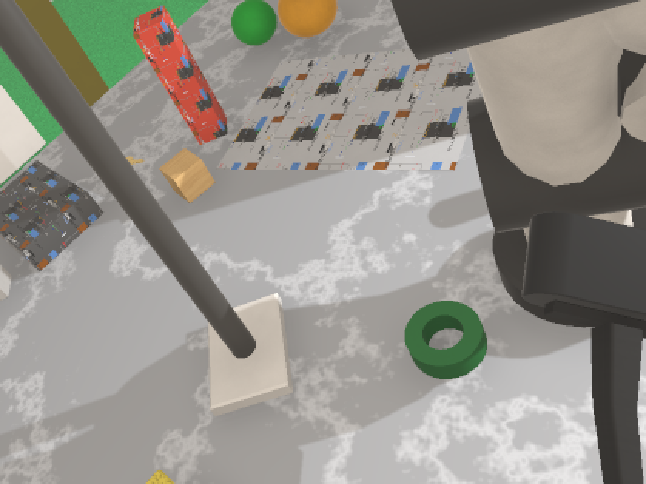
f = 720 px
Depth of the cube at (187, 174) from the viewer? (in millimetres) A rough figure will do.

It's roughly 824 millimeters from the lens.

Checking: how far is point (184, 302) from the cube at (187, 174)? (in millimetres) A rough figure will do.

The distance is about 166 millimeters.

Give me the depth of the box at (40, 213). (in millimetres) A rough figure will do.

Somewhere near 873 millimeters.

From the camera, how far is the ball at (253, 22)? (in millimetres) A rough figure will do.

Maybe 988 millimeters.

Please compare point (73, 154) and point (315, 326) and say which is nearer to the camera.

That's point (315, 326).

Taking point (230, 332) as the closer one, how much farther is point (184, 302)? (in millimetres) A rough figure will do.

Around 120 millimeters, I think.

Give me the depth of point (420, 341). (in millimetres) A rough figure will do.

Somewhere near 590 millimeters.

